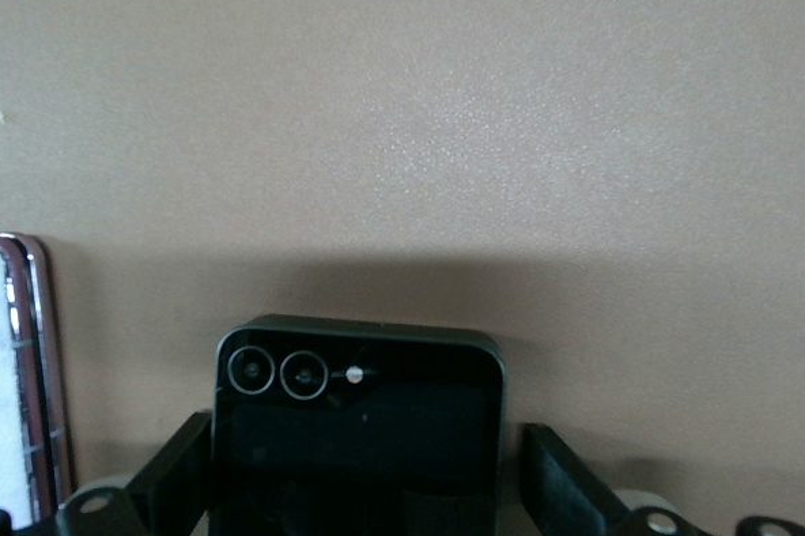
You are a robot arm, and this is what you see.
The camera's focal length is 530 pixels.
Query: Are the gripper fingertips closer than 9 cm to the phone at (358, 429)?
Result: Yes
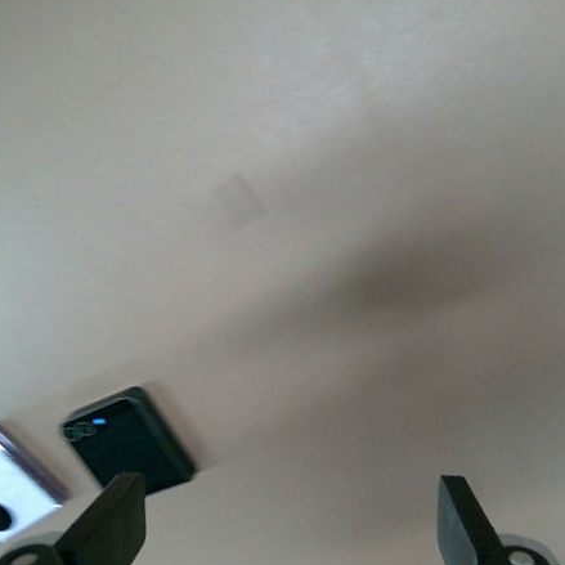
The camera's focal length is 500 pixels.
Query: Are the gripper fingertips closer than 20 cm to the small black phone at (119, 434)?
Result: No
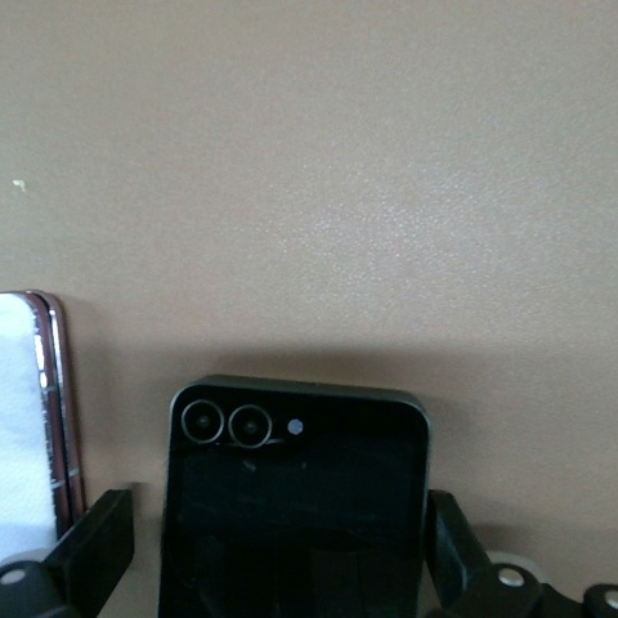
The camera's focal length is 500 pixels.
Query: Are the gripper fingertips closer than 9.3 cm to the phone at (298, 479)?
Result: Yes
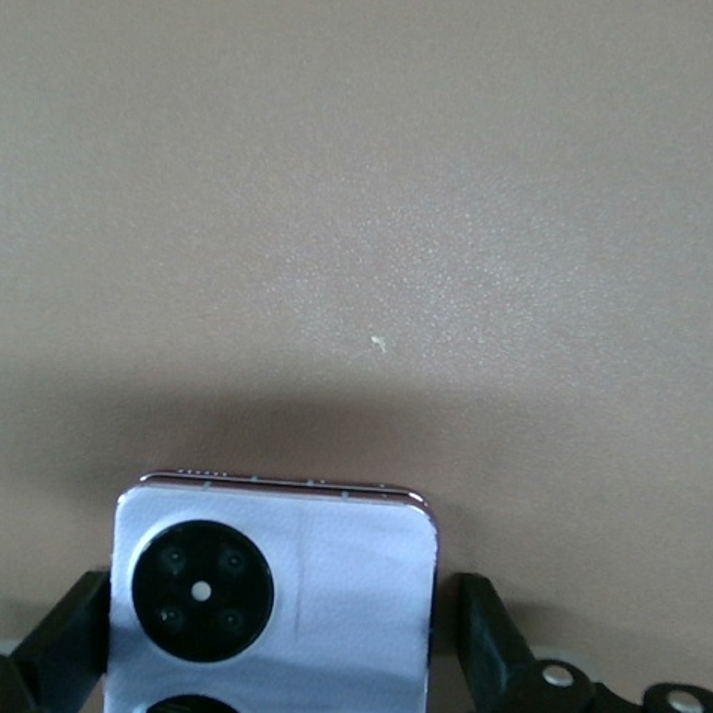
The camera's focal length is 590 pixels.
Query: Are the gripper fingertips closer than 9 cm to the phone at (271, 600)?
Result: Yes
